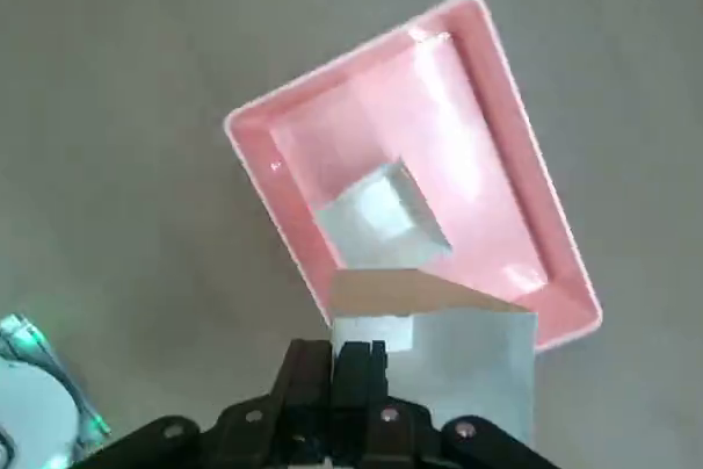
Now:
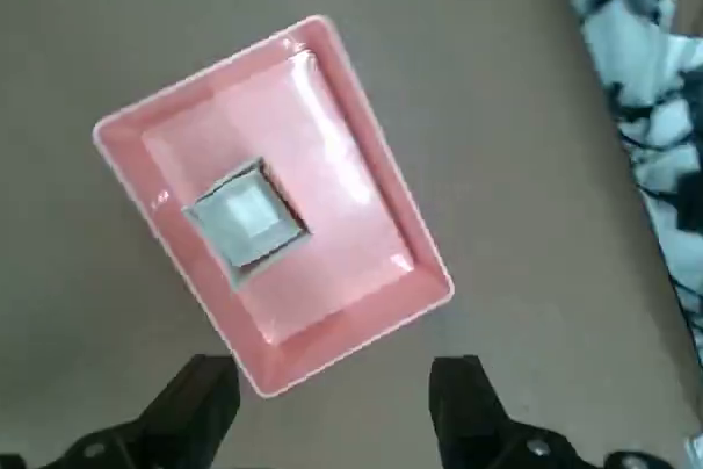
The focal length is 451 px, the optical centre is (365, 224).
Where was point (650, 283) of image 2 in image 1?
out of view
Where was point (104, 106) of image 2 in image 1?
[237, 91]
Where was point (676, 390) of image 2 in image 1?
out of view
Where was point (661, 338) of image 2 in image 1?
out of view
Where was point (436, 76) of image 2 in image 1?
[599, 63]
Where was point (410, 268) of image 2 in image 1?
[542, 284]
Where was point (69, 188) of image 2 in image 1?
[199, 172]
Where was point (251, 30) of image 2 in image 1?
[389, 11]
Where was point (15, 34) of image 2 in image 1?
[162, 19]
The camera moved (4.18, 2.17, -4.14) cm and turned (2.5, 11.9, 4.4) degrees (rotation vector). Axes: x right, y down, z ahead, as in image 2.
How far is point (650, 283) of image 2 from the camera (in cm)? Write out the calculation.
Same point in image 1: out of view, so can't triangulate
Estimated depth ≈ 65.6 cm
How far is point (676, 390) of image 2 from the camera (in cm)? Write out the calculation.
Same point in image 1: out of view, so can't triangulate
Estimated depth ≈ 70.1 cm
